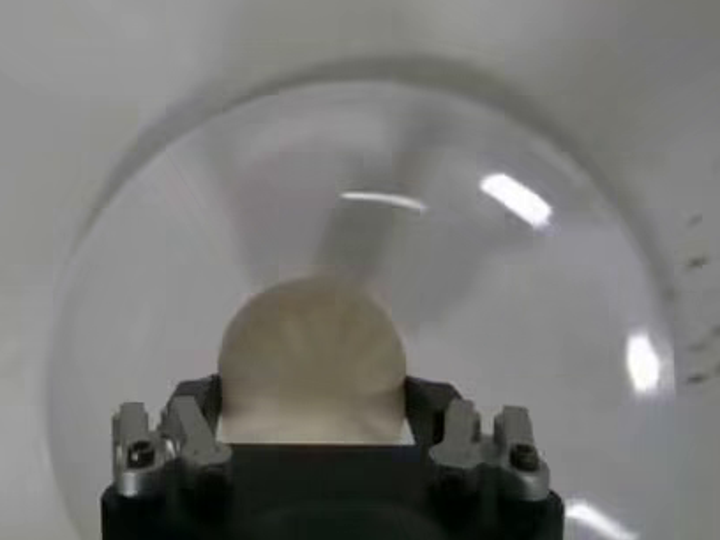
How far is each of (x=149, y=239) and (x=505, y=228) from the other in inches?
7.10

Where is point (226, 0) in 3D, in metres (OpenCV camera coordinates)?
(-0.067, -0.135, 0.284)

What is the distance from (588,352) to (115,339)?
0.25 meters

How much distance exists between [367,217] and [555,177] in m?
0.09

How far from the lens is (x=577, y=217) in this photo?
0.996ft

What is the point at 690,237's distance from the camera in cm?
33.2

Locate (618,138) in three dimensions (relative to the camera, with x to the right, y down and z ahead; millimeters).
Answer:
(132, -68, 320)

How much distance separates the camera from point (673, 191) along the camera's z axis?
1.074 feet

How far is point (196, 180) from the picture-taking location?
279 millimetres

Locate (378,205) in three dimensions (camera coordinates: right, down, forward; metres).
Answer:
(0.008, -0.033, 0.302)

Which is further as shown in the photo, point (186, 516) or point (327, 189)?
point (327, 189)

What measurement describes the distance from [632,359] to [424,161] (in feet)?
0.49

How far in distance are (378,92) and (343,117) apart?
20 mm

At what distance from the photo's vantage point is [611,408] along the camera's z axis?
12.95 inches

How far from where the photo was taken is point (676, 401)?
342 mm

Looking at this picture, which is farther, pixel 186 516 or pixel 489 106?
pixel 489 106

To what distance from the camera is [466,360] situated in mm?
321

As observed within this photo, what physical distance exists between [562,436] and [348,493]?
21.5 cm

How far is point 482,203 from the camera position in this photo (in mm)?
305

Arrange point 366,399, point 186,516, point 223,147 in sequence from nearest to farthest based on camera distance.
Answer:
point 186,516 → point 366,399 → point 223,147

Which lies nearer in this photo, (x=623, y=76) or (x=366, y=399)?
(x=366, y=399)

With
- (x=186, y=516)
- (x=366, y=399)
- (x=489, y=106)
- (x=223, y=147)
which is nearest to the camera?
(x=186, y=516)

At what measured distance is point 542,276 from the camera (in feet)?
1.03
